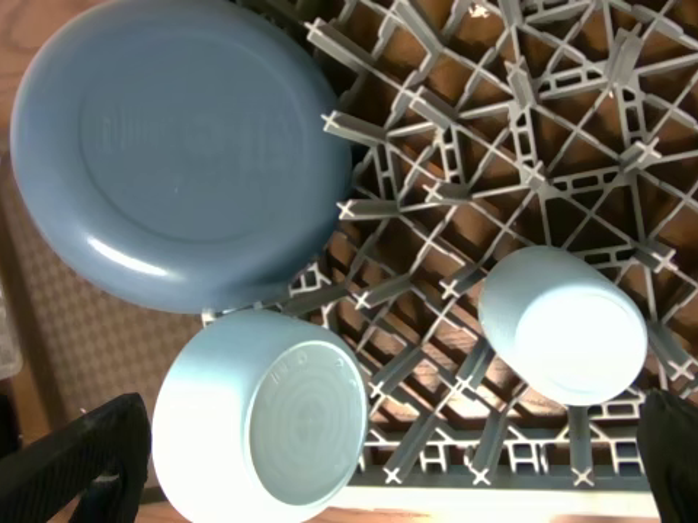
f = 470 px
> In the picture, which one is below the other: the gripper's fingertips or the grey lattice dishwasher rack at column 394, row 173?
the gripper's fingertips
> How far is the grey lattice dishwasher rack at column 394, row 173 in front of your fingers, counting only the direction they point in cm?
26.6
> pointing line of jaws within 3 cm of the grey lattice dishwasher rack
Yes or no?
yes
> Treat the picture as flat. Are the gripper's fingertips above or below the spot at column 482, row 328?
below
